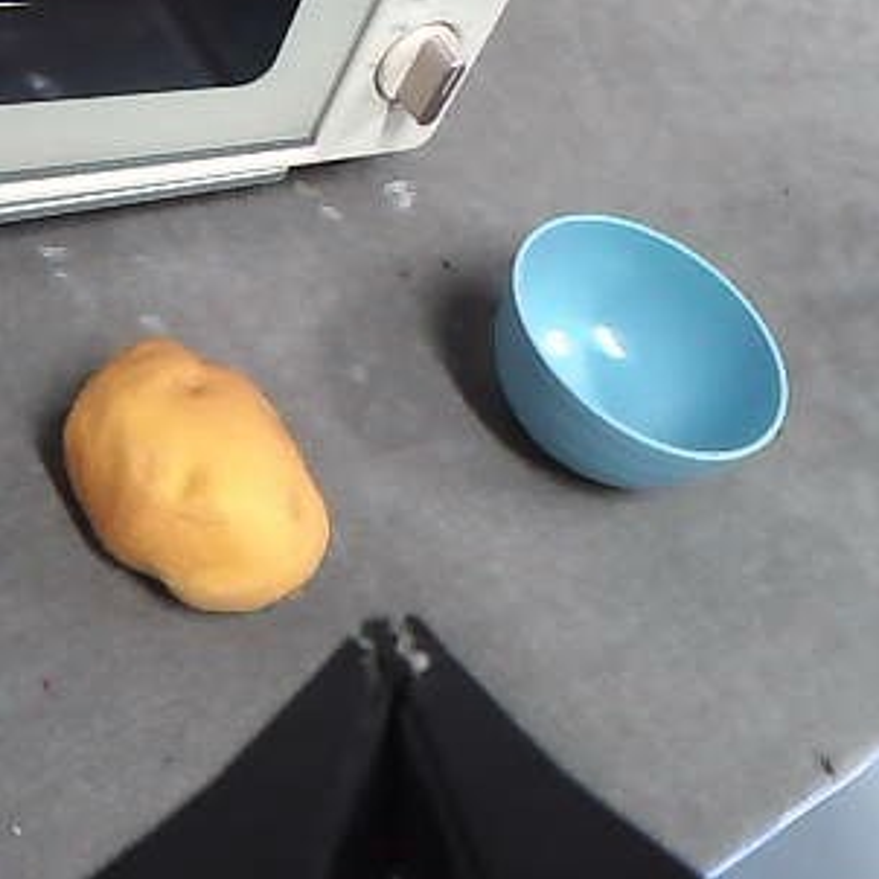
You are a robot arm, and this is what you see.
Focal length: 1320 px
Prompt: the tan-orange potato, width
(A) 0.068 metres
(B) 0.037 metres
Response: A

Prompt: Which lies at the greater depth: the blue bowl or the tan-orange potato?
(A) the tan-orange potato
(B) the blue bowl
Response: B

Prompt: Next, the distance between the blue bowl at (x=638, y=350) and the tan-orange potato at (x=199, y=472).
(A) 0.102 metres
(B) 0.156 metres
(C) 0.363 metres
(D) 0.238 metres
Response: D

